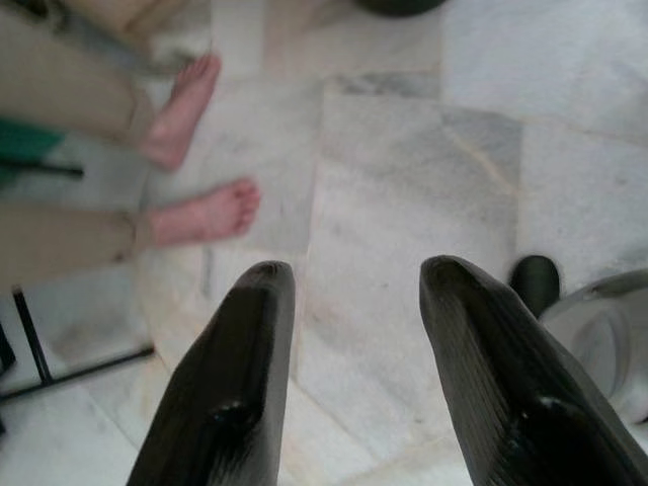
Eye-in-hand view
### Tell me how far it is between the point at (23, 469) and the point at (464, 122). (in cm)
110 cm

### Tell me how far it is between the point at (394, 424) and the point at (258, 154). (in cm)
51 cm

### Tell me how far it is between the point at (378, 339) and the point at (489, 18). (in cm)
53 cm

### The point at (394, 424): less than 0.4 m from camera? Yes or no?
no

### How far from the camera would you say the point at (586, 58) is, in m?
0.60 m

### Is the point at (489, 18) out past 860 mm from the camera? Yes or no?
no

